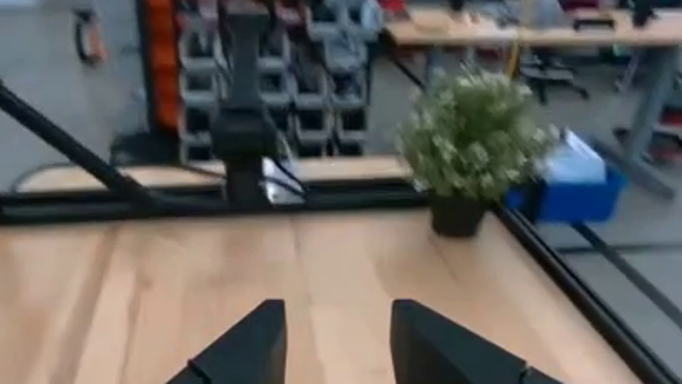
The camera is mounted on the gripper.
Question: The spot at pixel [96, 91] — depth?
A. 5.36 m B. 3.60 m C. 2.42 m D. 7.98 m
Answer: B

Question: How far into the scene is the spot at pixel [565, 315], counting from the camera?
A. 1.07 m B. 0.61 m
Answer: B

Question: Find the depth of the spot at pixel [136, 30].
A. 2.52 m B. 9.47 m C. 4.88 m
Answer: A

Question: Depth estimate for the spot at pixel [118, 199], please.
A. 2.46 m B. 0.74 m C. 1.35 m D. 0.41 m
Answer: B

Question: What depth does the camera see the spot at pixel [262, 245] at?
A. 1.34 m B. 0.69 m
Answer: B

